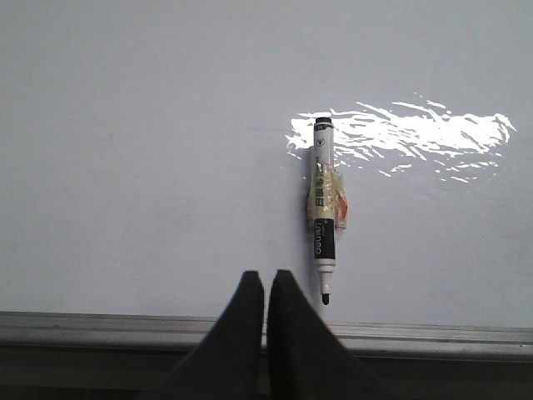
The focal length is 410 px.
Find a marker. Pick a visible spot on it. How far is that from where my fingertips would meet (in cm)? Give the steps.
Where the fingertips would meet: pixel (265, 300), depth: about 11.6 cm
Marker: pixel (322, 168), depth: about 30.2 cm
Forward = object depth - fingertip depth = 30.2 - 11.6 = 18.6 cm
Right of the fingertips: about 4.1 cm
Down from the fingertips: about -4.4 cm
Distance = sqrt(forward^2 + right^2 + down^2) = sqrt(18.6^2 + 4.1^2 + (-4.4)^2) = 19.5 cm
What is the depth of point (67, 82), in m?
0.347
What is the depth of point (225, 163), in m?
0.326
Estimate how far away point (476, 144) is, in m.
0.342
